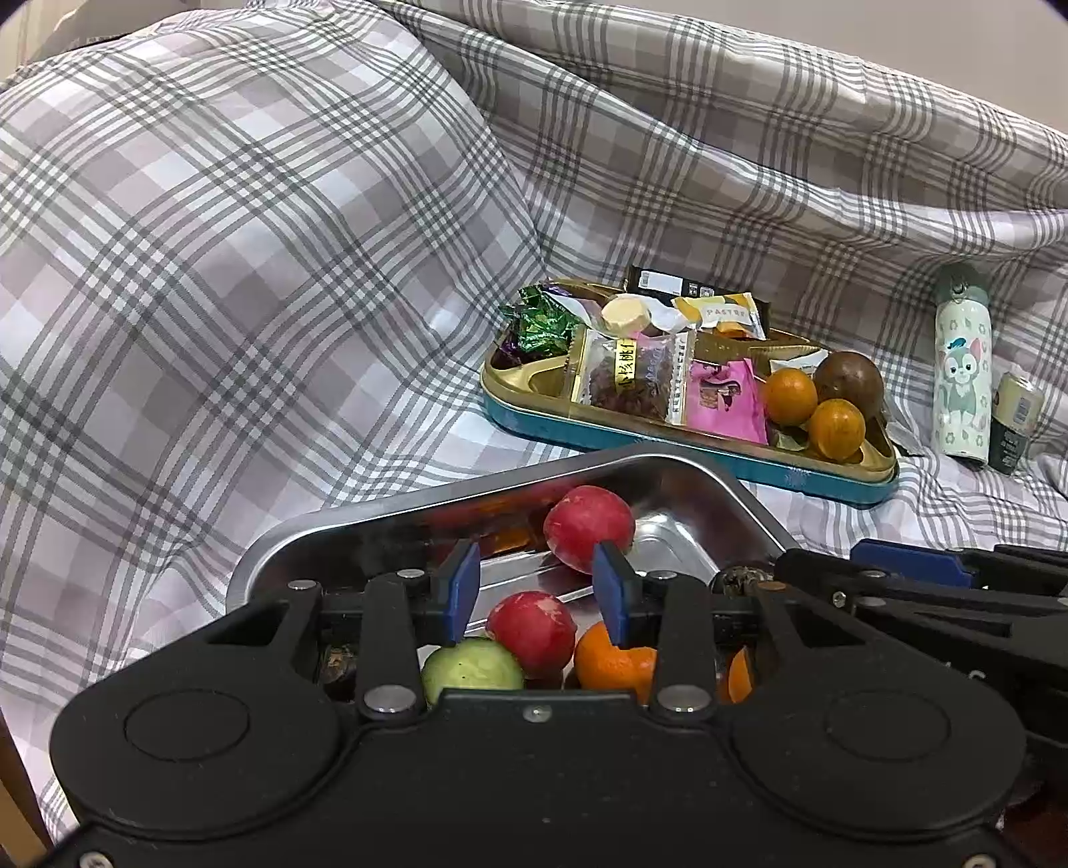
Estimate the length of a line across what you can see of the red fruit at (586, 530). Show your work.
Actual span ~ 4.1 cm
Endpoints: (557, 559), (621, 498)
Span in pixels = sqrt((621 - 557)**2 + (559 - 498)**2) = 88 px
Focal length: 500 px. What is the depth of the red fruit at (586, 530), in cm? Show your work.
Distance from the camera = focal length * actual span / span in pixels = 500 * 4.1 / 88 = 23.3 cm
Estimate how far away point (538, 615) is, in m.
0.18
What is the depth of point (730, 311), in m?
0.40
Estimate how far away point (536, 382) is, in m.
0.32
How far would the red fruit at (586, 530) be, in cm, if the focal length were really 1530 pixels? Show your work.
Distance from the camera = focal length * actual span / span in pixels = 1530 * 4.1 / 88 = 71.3 cm
